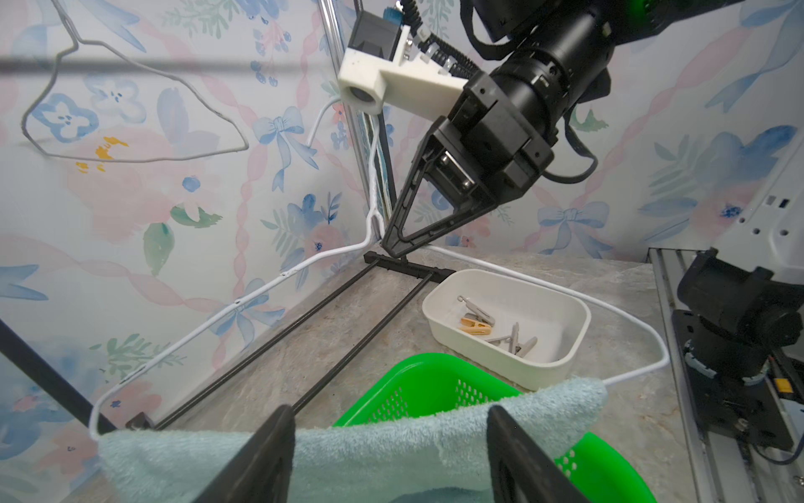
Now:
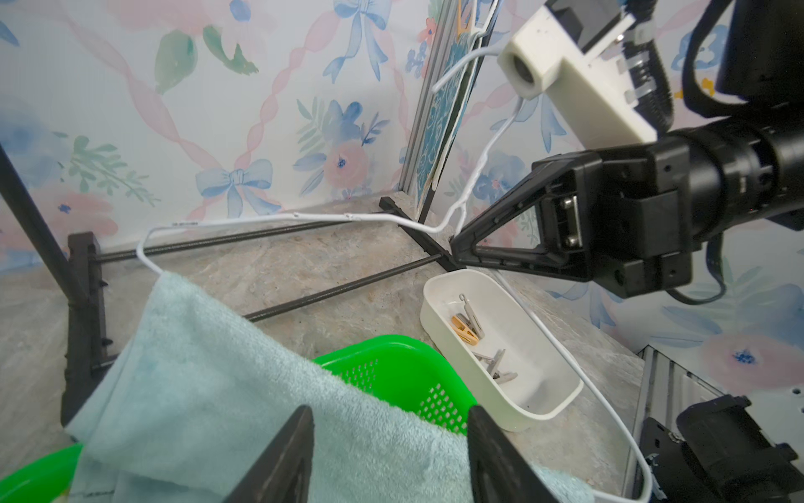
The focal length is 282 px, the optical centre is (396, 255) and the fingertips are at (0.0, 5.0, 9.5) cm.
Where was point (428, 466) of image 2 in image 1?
[439, 450]
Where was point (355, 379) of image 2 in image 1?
[389, 414]
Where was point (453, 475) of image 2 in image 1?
[466, 441]
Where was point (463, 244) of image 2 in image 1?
[392, 239]
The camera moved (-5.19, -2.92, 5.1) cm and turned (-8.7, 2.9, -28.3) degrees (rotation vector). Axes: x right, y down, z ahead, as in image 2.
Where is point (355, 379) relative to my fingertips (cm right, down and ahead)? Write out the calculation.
In image 1: (389, 414)
Lens distortion: small, but non-square pixels can throw off triangulation
Estimated depth ≈ 31.0 cm
Right of the camera ≈ -4.5 cm
Down from the camera ≈ 12.7 cm
Offset = (right, down, depth) − fingertips = (-4.5, 12.7, 31.0) − (0.0, 5.0, 9.5) = (-4.5, 7.7, 21.5) cm
Between the fingers? no
